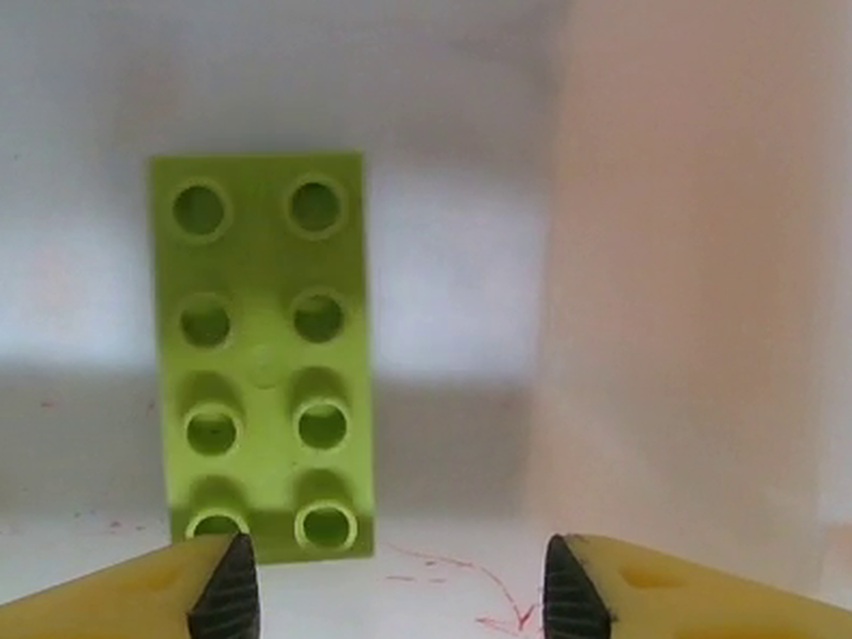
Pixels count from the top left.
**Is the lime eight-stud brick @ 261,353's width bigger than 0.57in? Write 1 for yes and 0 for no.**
1

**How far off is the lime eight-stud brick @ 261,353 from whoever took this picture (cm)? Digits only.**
12.5

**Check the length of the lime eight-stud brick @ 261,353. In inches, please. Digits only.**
2.5

